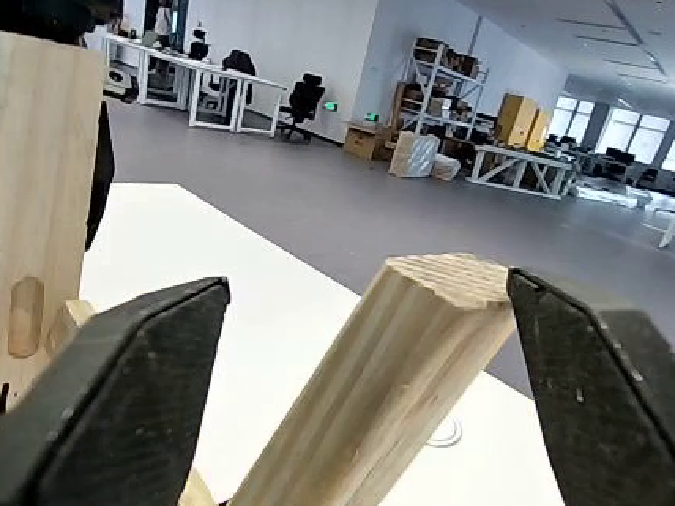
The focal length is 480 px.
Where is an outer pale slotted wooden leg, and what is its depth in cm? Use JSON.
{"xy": [429, 322], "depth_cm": 9.5}
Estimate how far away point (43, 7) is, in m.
0.194
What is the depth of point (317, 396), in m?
0.115
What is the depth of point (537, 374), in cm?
9.2
